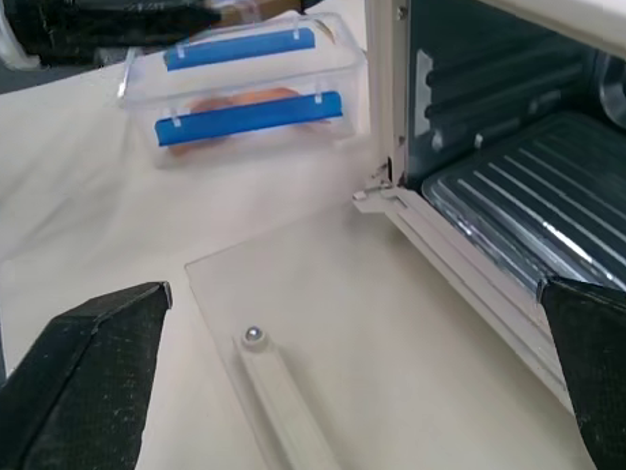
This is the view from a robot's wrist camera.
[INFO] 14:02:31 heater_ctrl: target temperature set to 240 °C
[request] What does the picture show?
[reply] It shows an open white toaster oven beside a clear container with blue clips, seen between dark gripper fingers.
[request] camera to the surface at (x=200, y=266) distance pls
[reply] 37.6 cm.
[request] What depth would a depth sensor at the camera report for the food container at (x=249, y=97)?
[reply] 43.4 cm.
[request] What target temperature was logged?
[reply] 240 °C
[request] What's the front-to-back distance from the surface at (x=61, y=241) to the surface at (x=90, y=170), relative to the camera?
[reply] 6.4 cm.
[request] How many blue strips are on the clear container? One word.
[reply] Two
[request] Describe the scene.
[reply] A white toaster oven stands with its door folded down, showing a dark interior with a ridged tray. Behind it on a pale surface is a clear plastic container with blue clips and something orange-brown inside. Dark gripper fingers show at the left and right edges, and another dark object is at the top left.
[request] Which has the lower depth value, the surface at (x=610, y=451) or the surface at (x=172, y=192)?
[reply] The surface at (x=610, y=451).
